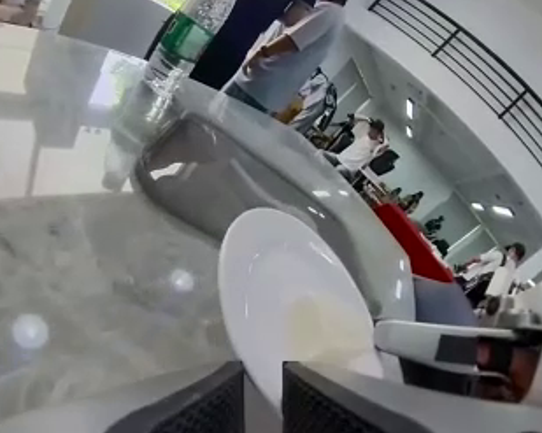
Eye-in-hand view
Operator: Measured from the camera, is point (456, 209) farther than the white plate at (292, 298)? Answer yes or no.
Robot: yes
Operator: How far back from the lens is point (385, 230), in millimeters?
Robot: about 881 mm
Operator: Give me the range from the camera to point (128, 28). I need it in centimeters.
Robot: about 127.3 cm
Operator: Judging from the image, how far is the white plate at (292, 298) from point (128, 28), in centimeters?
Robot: about 183.0 cm
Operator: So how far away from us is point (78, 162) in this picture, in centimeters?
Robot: about 17.9 cm
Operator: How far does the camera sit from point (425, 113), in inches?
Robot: about 177.2 in
